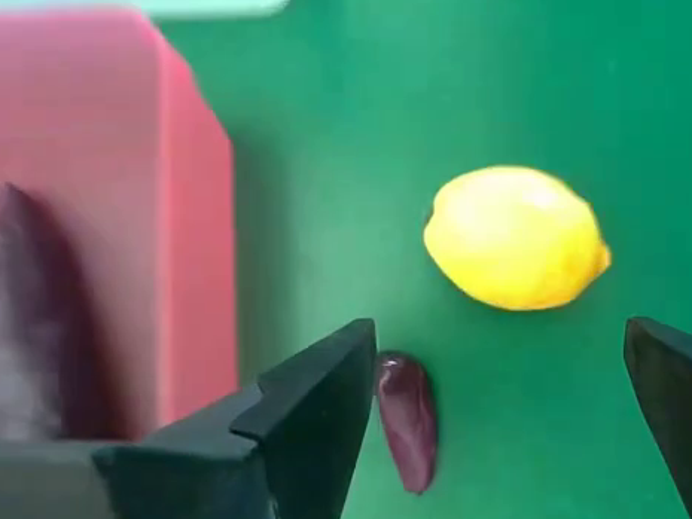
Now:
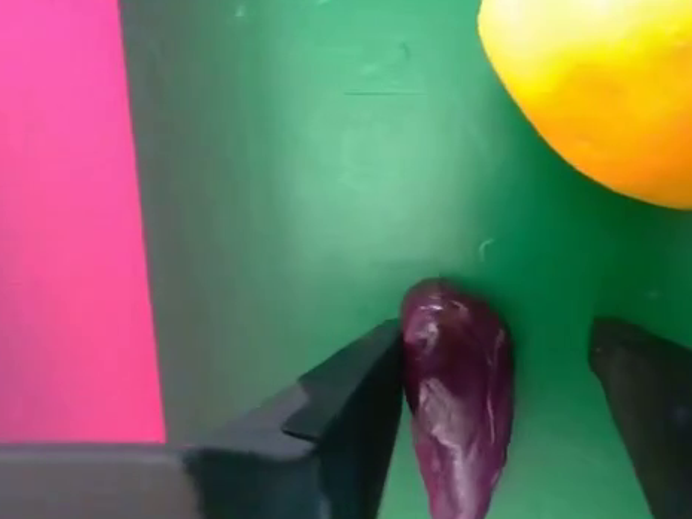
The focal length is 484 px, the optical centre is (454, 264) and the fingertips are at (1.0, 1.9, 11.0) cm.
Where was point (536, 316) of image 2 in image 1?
[444, 370]
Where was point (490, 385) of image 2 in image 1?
[421, 399]
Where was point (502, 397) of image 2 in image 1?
[429, 407]
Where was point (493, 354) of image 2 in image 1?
[419, 382]
